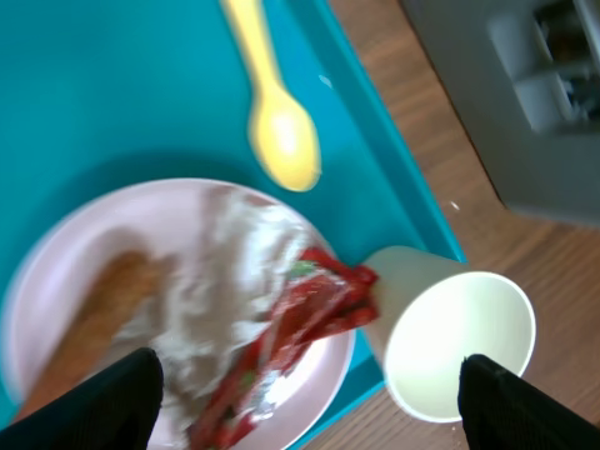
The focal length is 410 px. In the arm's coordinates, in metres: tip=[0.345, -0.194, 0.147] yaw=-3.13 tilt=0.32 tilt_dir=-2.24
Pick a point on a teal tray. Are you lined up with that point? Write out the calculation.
Teal tray: at (81, 95)
Going straight down, the gripper lands at: (262, 242)
Error right in the image ≈ -0.088 m
Error up in the image ≈ 0.074 m
Image right, in the arm's axes = (cos(yaw), sin(yaw)) = (cos(-3.13), sin(-3.13)) = (-1.000, -0.012)
Image up, in the arm's axes = (-sin(yaw), cos(yaw)) = (0.012, -1.000)
Move = error right · image right + error up · image up = -0.088 · (-1.000, -0.012) + 0.074 · (0.012, -1.000) = (0.089, -0.073) m
Goal = tip + move = (0.345, -0.194) + (0.089, -0.073) = (0.434, -0.267) m
Length of the move = √(0.089² + (-0.073)²) = 0.115 m
Lined up (within 0.02 m)? 0.115 ≥ 0.02, so no
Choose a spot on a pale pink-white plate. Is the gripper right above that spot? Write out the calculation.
Pale pink-white plate: at (145, 218)
Going straight down, the gripper lands at: (262, 242)
Error right in the image ≈ -0.060 m
Error up in the image ≈ 0.012 m
Image right, in the arm's axes = (cos(yaw), sin(yaw)) = (cos(-3.13), sin(-3.13)) = (-1.000, -0.012)
Image up, in the arm's axes = (-sin(yaw), cos(yaw)) = (0.012, -1.000)
Move = error right · image right + error up · image up = -0.060 · (-1.000, -0.012) + 0.012 · (0.012, -1.000) = (0.060, -0.011) m
Goal = tip + move = (0.345, -0.194) + (0.060, -0.011) = (0.405, -0.205) m
Length of the move = √(0.060² + (-0.011)²) = 0.061 m
Lined up (within 0.02 m)? 0.061 ≥ 0.02, so no
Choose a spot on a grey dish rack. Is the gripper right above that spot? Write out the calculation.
Grey dish rack: at (590, 135)
Going straight down, the gripper lands at: (262, 242)
Error right in the image ≈ 0.140 m
Error up in the image ≈ 0.056 m
Image right, in the arm's axes = (cos(yaw), sin(yaw)) = (cos(-3.13), sin(-3.13)) = (-1.000, -0.012)
Image up, in the arm's axes = (-sin(yaw), cos(yaw)) = (0.012, -1.000)
Move = error right · image right + error up · image up = 0.140 · (-1.000, -0.012) + 0.056 · (0.012, -1.000) = (-0.139, -0.058) m
Goal = tip + move = (0.345, -0.194) + (-0.139, -0.058) = (0.206, -0.252) m
Length of the move = √((-0.139)² + (-0.058)²) = 0.151 m
Lined up (within 0.02 m)? 0.151 ≥ 0.02, so no
